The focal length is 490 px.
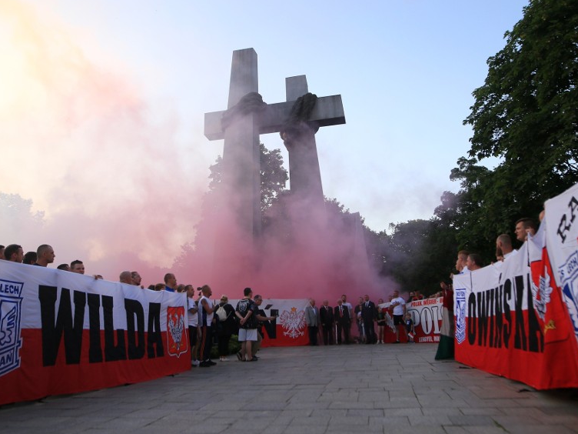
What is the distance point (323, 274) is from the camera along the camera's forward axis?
1045 inches

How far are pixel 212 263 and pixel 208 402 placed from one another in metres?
19.3

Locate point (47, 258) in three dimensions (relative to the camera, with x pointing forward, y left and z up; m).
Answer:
(6.97, 3.45, -0.59)

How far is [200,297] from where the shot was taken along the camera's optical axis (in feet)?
37.5

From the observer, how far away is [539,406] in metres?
4.66

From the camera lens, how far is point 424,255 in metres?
42.4

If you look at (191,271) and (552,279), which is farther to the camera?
(191,271)

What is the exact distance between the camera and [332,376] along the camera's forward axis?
26.1 feet

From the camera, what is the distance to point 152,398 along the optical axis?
6.16m

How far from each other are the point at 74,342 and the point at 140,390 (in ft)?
3.92

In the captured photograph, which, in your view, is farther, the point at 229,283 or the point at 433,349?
the point at 229,283

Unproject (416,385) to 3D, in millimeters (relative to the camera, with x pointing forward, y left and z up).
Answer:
(6534, -1664, -2201)

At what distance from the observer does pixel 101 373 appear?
23.2ft

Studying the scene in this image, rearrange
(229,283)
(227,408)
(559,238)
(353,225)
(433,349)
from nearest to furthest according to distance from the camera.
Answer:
(559,238) < (227,408) < (433,349) < (229,283) < (353,225)

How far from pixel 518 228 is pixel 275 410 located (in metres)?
3.60

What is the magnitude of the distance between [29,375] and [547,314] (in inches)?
225

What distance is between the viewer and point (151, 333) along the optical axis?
8.66 m

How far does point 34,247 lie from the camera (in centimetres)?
2181

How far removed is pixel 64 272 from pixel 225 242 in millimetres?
17857

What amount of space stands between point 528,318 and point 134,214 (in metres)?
21.4

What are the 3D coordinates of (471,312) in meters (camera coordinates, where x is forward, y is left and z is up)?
(8.35, -3.04, -1.60)

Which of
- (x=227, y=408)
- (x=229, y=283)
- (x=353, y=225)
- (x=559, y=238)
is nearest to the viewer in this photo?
(x=559, y=238)

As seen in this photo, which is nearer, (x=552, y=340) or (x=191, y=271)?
(x=552, y=340)
